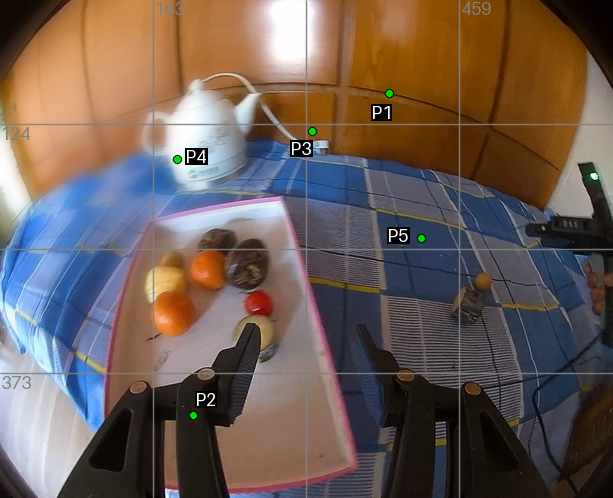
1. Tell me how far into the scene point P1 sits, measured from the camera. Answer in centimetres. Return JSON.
{"result_cm": 38.3}
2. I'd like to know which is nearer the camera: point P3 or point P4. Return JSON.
{"result": "point P4"}
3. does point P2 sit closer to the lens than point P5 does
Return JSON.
{"result": true}
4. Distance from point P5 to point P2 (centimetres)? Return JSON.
{"result_cm": 33.3}
